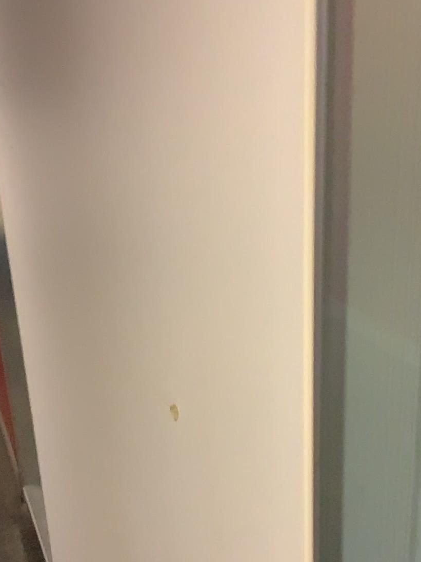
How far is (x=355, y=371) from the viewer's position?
1.27 ft

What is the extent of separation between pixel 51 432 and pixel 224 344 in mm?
883

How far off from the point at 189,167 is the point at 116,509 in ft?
1.79

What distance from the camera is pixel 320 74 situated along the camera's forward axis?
352 mm

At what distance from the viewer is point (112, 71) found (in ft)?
2.13

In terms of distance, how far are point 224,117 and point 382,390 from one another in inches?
6.6

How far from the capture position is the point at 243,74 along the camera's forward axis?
1.37ft

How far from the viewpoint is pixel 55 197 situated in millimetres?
982

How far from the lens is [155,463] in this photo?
0.72m

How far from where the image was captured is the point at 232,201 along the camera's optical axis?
0.46 metres

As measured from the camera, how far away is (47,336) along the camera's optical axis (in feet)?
4.09

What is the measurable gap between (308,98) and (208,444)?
0.29 m

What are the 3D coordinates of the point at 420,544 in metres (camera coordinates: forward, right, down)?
(0.42, 0.11, 0.14)

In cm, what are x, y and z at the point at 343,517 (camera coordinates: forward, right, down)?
(40, 7, 12)

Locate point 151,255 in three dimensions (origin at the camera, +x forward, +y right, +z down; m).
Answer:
(0.63, -0.05, -0.02)

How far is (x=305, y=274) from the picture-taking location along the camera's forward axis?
384 mm
